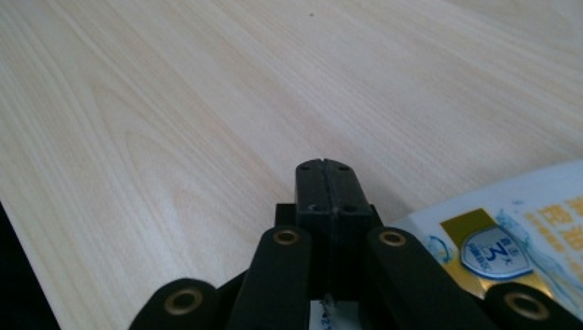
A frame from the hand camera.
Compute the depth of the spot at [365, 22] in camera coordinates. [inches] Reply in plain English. From where the picture was taken, the spot at [365, 22] is about 6.0 in away.
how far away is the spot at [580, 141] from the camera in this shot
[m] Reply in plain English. The camera sees the spot at [580, 141] at a depth of 0.117 m.
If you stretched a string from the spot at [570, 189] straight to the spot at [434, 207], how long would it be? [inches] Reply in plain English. The spot at [570, 189] and the spot at [434, 207] sit about 1.8 in from each other.
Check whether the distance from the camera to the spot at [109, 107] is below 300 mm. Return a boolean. True
